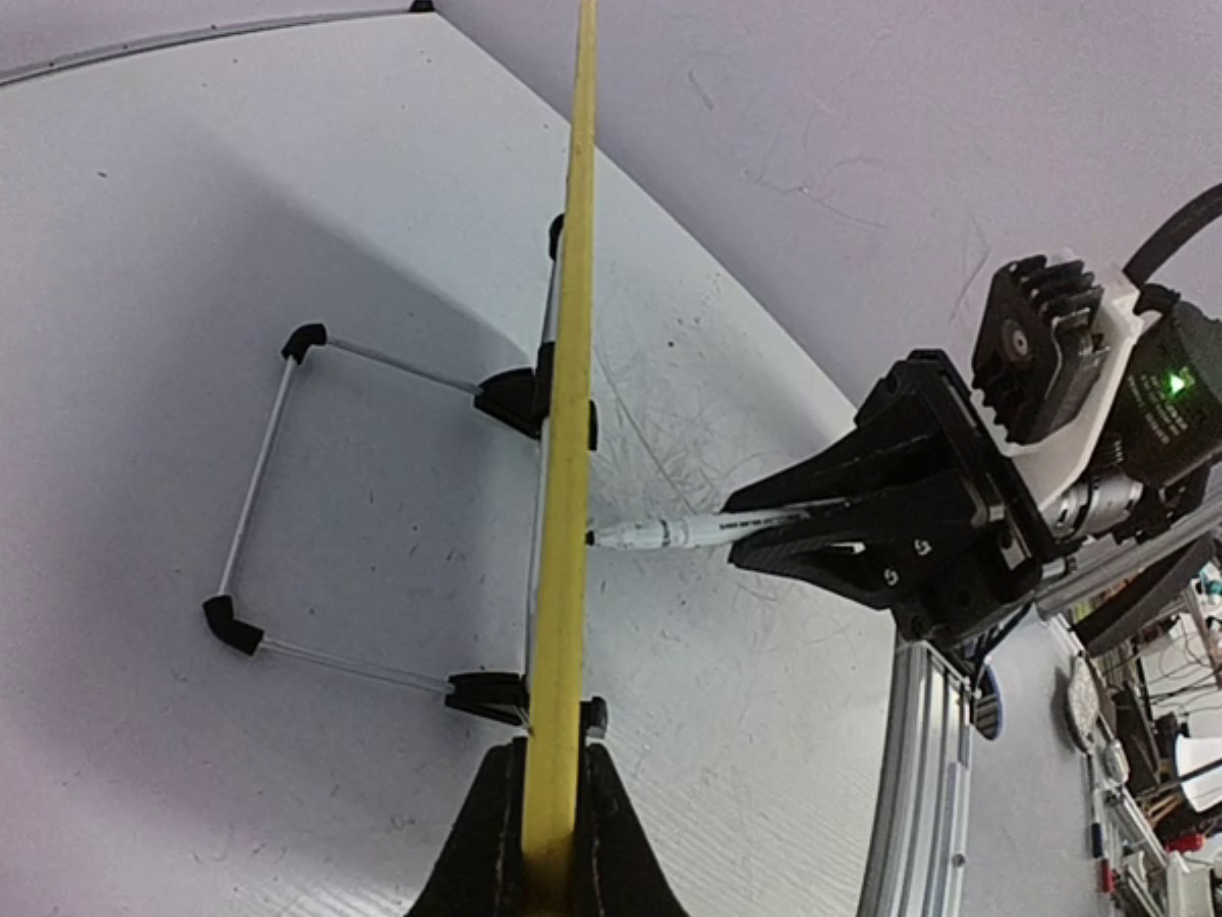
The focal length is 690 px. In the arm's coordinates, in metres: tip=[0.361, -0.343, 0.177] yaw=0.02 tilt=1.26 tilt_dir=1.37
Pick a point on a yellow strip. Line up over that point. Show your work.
Yellow strip: at (559, 626)
Where the gripper would land: (283, 843)
Offset right in the image ≈ -0.014 m (measured parallel to the ground, though from here the point appears right of the landing spot)
Offset up in the image ≈ 0.012 m
Image right, in the arm's axes = (cos(yaw), sin(yaw)) = (cos(0.02), sin(0.02)) = (1.000, 0.020)
Image up, in the arm's axes = (-sin(yaw), cos(yaw)) = (-0.020, 1.000)
Move = offset right * image right + offset up * image up = -0.014 * (1.000, 0.020) + 0.012 * (-0.020, 1.000) = (-0.014, 0.012) m
New position = tip + move = (0.361, -0.343) + (-0.014, 0.012) = (0.347, -0.331) m
Distance to move = sqrt((-0.014)^2 + 0.012^2) = 0.018 m
Lined up to begin with (within 0.02 m)? 0.018 < 0.02, so yes
